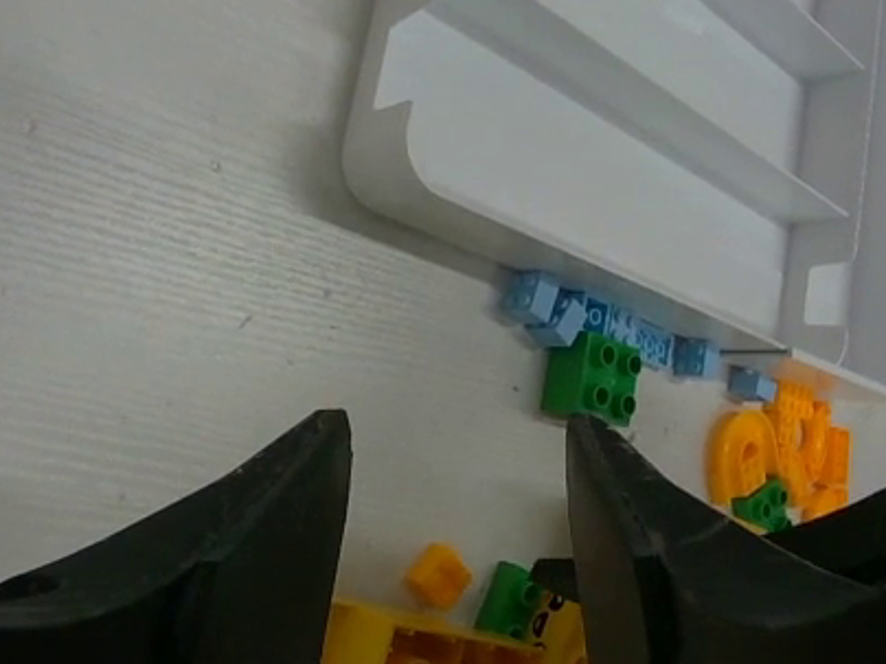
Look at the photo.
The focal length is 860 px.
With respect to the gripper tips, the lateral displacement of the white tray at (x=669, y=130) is 7.6 cm right.
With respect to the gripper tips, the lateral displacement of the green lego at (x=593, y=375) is 4.0 cm right.
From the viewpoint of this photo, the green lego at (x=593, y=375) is 32.2 cm away.
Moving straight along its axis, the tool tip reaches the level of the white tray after 20.9 cm.
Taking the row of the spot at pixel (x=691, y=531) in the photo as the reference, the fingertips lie above it.
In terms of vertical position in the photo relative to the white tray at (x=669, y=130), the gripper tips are further down.
